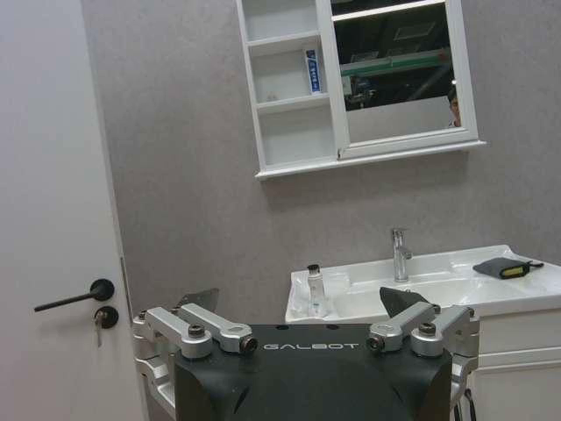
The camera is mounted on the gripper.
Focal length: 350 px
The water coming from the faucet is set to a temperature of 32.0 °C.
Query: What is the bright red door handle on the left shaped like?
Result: The door handle is black, not red, and it is a long straight lever.
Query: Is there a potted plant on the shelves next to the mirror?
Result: No, there isn't.
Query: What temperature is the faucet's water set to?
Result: The faucet's water is set to 32.0 °C.
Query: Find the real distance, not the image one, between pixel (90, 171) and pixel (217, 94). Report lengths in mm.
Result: Looks like 630 mm.
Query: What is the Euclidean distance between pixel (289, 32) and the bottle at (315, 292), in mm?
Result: About 928 mm apart.
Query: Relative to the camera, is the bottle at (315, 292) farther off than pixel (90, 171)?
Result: Yes.
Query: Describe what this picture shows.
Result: A robot's black and silver gripper is in front of a bathroom scene with a white sink, a mirrored wall cabinet with open shelves, a grey wall and a white door.
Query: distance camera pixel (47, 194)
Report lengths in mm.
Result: Its depth is about 818 mm.
